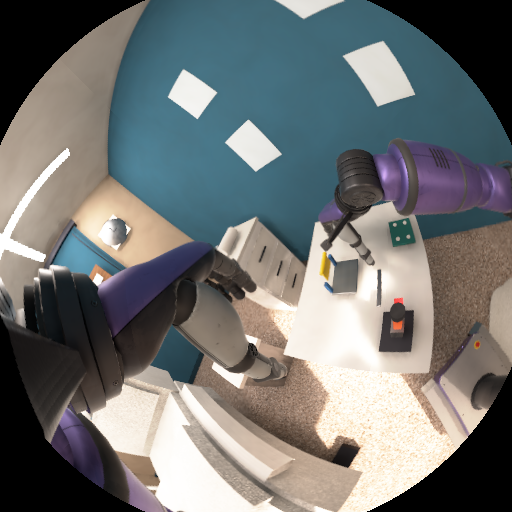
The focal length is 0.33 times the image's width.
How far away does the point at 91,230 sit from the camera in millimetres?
1476

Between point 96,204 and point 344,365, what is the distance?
2.964m

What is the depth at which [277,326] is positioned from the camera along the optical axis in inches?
67.09

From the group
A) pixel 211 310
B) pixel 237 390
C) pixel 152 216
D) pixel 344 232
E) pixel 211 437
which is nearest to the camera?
pixel 211 310

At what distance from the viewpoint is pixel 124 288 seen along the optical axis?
0.245 feet

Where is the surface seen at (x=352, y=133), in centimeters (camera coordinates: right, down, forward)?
(54.4, -69.0, 65.9)

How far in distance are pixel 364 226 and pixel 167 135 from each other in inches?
60.57

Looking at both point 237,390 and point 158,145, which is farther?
point 237,390

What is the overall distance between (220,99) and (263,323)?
2.133 m

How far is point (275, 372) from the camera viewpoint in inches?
6.62

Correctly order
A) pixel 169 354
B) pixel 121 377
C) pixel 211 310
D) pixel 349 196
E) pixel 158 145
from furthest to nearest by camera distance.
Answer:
pixel 169 354 → pixel 158 145 → pixel 349 196 → pixel 211 310 → pixel 121 377

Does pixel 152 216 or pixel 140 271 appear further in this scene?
pixel 152 216

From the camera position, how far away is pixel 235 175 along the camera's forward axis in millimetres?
1241

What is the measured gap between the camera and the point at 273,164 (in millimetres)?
1052

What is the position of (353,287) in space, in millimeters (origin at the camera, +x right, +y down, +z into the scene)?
(337, 109, 507)

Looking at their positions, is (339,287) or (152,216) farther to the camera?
(152,216)

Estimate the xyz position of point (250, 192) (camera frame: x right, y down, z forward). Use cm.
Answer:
(-4.7, -53.8, 135.5)

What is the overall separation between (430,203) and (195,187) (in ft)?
5.606

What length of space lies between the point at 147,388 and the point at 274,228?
183.1 centimetres

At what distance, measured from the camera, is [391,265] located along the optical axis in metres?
0.451

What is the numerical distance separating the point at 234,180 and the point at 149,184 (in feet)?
3.942

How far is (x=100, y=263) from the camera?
1494mm

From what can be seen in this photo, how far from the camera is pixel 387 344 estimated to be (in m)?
0.318
